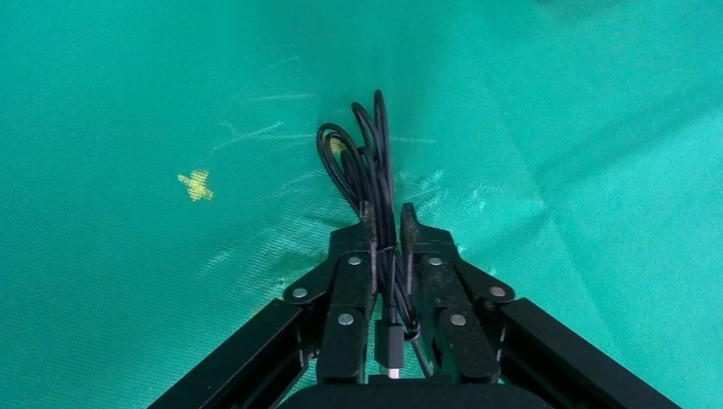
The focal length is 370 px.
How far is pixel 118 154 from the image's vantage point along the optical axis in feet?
0.50

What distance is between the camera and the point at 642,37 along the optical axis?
0.24 m

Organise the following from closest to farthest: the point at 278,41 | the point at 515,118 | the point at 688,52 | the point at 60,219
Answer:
1. the point at 60,219
2. the point at 278,41
3. the point at 515,118
4. the point at 688,52

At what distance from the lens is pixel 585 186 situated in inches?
8.19

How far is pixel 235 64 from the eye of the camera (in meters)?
0.17

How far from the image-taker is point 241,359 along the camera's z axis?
0.257ft

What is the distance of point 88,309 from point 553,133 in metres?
0.24

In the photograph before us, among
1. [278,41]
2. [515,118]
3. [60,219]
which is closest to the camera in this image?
[60,219]

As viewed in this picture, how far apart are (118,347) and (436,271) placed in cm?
12.3

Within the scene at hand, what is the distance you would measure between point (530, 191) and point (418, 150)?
6.6 centimetres

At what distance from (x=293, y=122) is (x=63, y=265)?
0.11m

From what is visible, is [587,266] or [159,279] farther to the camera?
[587,266]

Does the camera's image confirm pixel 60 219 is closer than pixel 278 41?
Yes

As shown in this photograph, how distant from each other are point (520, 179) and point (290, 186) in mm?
120

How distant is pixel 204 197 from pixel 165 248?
25 mm

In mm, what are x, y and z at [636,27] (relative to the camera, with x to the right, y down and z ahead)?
(178, -118, 240)

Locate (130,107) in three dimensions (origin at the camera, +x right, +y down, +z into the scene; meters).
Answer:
(-0.098, -0.043, 0.155)

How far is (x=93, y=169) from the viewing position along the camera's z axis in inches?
5.83

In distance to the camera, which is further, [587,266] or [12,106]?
[587,266]

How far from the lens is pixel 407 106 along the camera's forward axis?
18.8cm

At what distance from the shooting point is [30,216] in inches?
5.51

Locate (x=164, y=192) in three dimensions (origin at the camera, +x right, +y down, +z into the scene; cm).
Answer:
(-8.3, -0.7, 15.3)

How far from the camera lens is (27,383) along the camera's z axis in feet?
0.43
